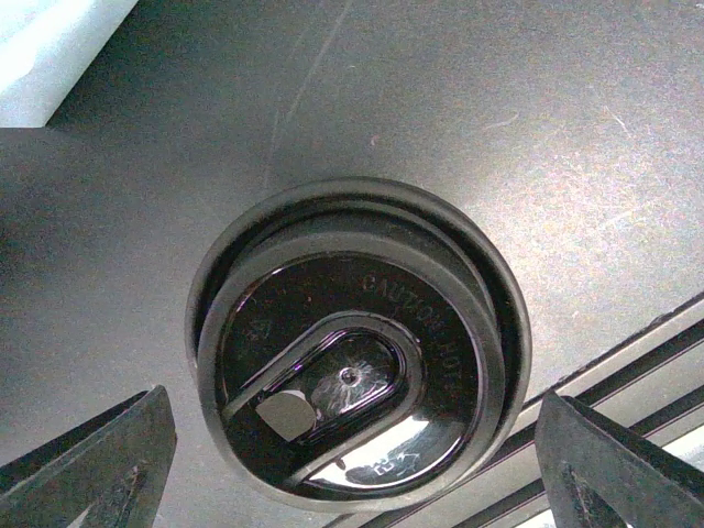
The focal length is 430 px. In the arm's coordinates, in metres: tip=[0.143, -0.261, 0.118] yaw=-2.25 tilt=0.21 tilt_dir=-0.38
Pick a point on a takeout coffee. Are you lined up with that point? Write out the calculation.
Takeout coffee: pixel (358, 385)
Spot straight below the gripper: (357, 400)
Error right in the picture ≈ 0.000 m
Error up in the picture ≈ 0.004 m
Picture right, in the arm's axes = (cos(yaw), sin(yaw)) = (cos(-2.25), sin(-2.25)) = (-0.628, -0.778)
Picture up, in the arm's axes = (-sin(yaw), cos(yaw)) = (0.778, -0.628)
Move = error right · picture right + error up · picture up = 0.000 · (-0.628, -0.778) + 0.004 · (0.778, -0.628) = (0.003, -0.003) m
Target = tip + move = (0.143, -0.261) + (0.003, -0.003) = (0.146, -0.264) m
Length of the move = √(0.003² + (-0.003)²) = 0.004 m
Lined up (within 0.02 m)? 0.004 < 0.02, so yes
